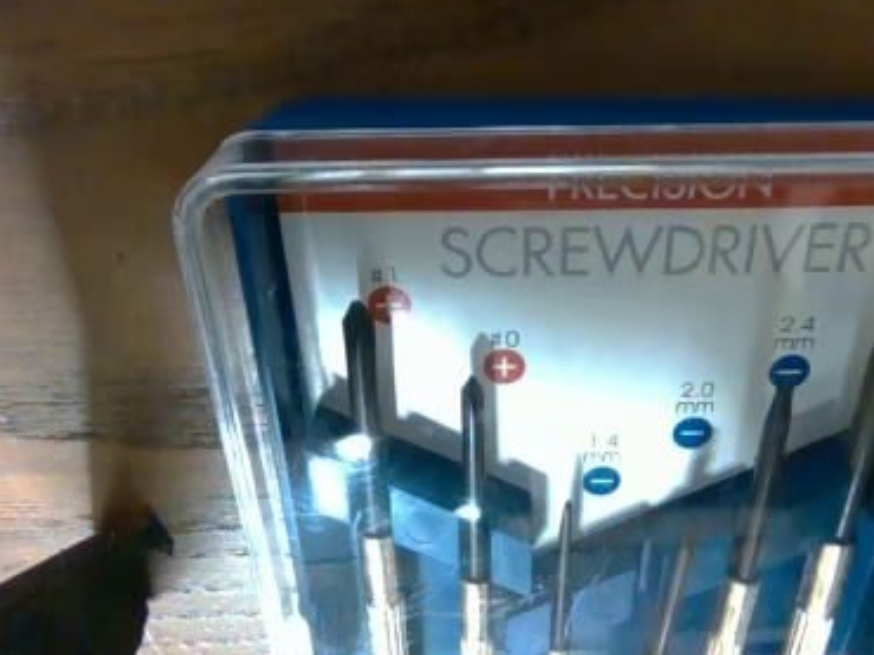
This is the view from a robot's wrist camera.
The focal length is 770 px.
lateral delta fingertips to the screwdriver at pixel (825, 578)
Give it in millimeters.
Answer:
37mm to the right to line up with the screwdriver at pixel (825, 578).
